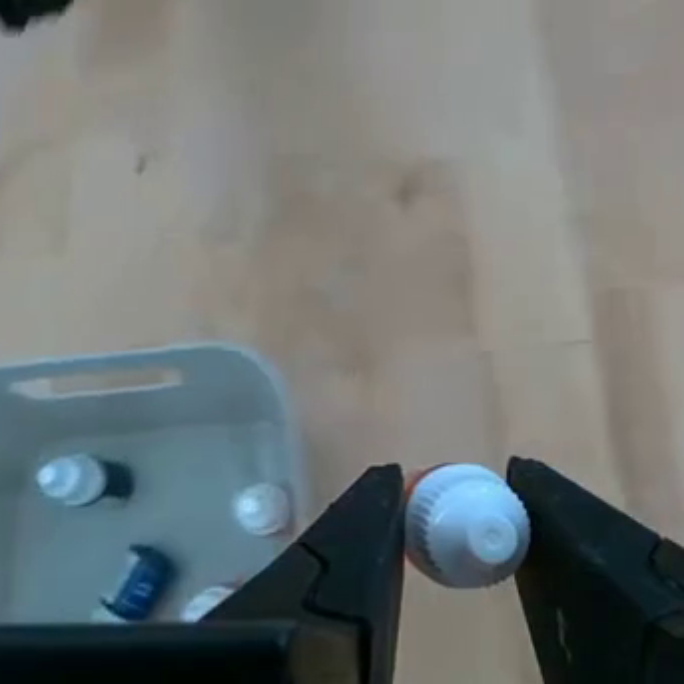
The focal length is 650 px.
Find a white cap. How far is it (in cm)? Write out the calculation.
Position in the image: (467, 511)
Edges: (467, 465), (467, 587)
Size in the image = 587 − 465 = 122 px
Actual size ≈ 1.7 cm
Depth = focal length × actual size / size in the image = 650 × 1.7 / 122 = 9.1 cm
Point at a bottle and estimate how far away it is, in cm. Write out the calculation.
Position in the image: (76, 479)
Edges: (84, 455), (84, 505)
Size in the image = 505 − 455 = 50 px
Actual size ≈ 1.8 cm
Depth = focal length × actual size / size in the image = 650 × 1.8 / 50 = 23.4 cm
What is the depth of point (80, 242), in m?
0.303
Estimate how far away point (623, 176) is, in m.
0.290
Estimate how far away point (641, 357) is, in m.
0.266
